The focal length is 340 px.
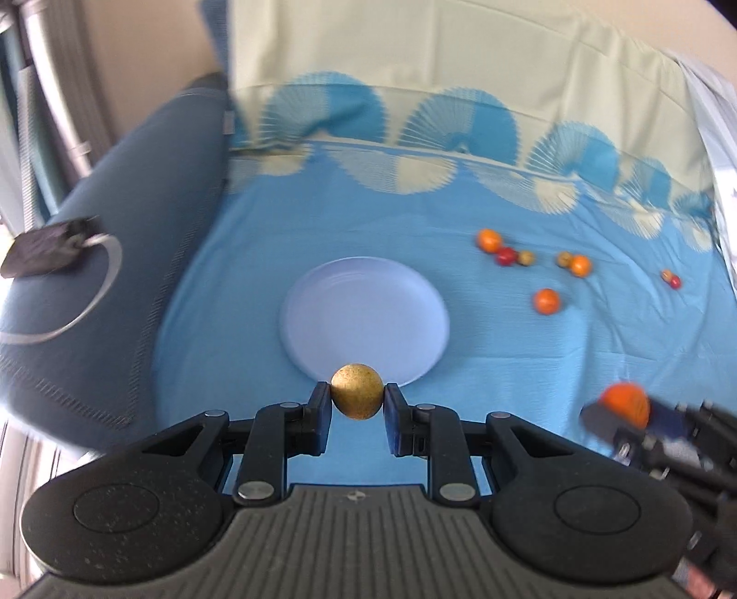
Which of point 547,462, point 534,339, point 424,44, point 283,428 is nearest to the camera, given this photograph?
point 547,462

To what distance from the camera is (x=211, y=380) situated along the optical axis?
0.370 meters

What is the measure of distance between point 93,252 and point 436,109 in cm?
63.6

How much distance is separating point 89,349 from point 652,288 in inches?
34.18

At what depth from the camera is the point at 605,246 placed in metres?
0.542

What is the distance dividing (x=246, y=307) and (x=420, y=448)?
37.6 centimetres

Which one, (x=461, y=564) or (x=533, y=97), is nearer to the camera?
(x=461, y=564)

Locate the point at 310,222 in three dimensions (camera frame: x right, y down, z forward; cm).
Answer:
(-7.8, -13.6, 53.1)

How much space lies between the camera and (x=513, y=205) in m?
0.591

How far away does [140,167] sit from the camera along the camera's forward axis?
38.5 centimetres

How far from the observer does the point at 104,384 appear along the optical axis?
0.266 m

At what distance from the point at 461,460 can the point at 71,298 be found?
0.360 metres

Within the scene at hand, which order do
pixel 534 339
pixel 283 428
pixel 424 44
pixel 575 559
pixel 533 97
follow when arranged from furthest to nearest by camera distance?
pixel 533 97, pixel 424 44, pixel 534 339, pixel 283 428, pixel 575 559

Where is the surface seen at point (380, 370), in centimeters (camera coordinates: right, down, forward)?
(2.4, 7.1, 38.5)

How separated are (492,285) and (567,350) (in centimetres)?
14.6

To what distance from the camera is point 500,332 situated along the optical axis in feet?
1.405

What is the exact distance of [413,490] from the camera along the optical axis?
0.199 ft

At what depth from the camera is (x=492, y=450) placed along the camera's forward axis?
86 mm

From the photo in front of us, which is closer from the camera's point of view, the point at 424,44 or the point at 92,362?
the point at 92,362

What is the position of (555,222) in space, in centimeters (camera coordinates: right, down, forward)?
(37.7, -16.5, 57.0)

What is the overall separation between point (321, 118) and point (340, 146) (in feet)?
0.228

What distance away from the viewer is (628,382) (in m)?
0.375

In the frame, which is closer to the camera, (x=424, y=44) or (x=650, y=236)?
(x=424, y=44)
